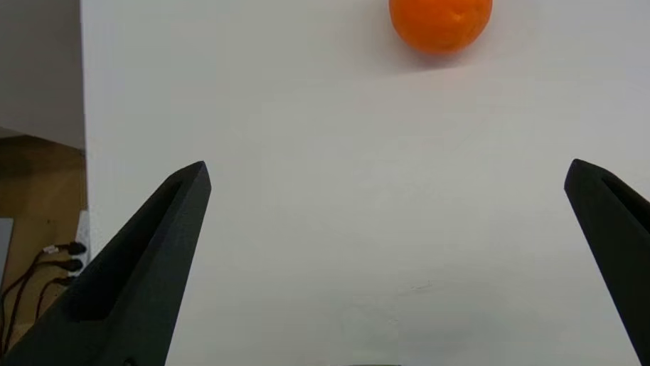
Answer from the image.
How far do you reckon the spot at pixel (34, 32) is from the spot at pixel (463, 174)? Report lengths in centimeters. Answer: 52.4 cm.
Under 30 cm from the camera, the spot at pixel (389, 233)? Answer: No.
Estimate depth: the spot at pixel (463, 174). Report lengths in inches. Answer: 14.0 in.
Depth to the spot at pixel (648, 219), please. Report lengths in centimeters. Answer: 8.9 cm.
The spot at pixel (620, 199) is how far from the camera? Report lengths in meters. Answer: 0.096 m.
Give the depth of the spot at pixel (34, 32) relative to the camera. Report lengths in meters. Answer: 0.566 m.
